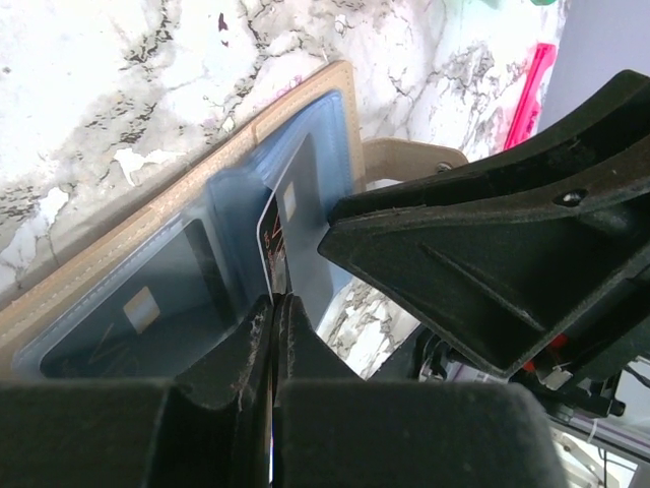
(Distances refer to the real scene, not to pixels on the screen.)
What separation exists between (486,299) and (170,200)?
0.360 ft

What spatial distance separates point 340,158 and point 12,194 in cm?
11.8

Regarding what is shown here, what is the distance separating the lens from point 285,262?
0.148 m

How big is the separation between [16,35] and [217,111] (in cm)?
5.4

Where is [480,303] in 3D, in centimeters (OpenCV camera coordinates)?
(5.4, 2.1, 15.7)

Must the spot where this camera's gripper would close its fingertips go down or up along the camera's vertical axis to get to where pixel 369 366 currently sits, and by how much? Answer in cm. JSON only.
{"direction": "down", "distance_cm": 6.3}

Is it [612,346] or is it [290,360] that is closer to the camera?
[290,360]

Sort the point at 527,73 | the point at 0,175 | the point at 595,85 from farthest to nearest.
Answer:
the point at 595,85, the point at 527,73, the point at 0,175

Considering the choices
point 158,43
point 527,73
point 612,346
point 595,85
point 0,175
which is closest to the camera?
point 0,175

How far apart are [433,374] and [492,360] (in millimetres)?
283

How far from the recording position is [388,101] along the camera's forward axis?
21.5cm

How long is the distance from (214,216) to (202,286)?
2.2 centimetres

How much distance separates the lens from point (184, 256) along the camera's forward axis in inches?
4.81

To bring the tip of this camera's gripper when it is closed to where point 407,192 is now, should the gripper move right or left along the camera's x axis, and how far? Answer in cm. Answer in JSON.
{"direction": "right", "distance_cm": 4.8}

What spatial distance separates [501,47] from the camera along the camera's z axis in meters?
0.354

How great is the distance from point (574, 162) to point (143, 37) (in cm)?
14.7

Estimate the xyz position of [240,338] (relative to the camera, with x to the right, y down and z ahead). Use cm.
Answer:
(-2.0, 2.2, 10.0)

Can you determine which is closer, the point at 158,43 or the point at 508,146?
the point at 158,43

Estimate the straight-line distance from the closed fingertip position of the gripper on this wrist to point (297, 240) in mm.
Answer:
27

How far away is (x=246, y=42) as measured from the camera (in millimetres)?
128

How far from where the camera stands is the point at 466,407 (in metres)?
0.033

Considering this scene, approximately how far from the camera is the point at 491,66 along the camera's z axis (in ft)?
1.130

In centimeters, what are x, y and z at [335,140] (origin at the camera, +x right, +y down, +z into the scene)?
(0.4, -4.0, 17.3)

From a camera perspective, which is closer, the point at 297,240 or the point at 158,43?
the point at 158,43

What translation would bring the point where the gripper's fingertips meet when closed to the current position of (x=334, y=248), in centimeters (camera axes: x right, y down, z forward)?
(1.9, -1.9, 1.0)

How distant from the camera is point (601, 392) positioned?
1.207 ft

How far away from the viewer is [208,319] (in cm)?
13.8
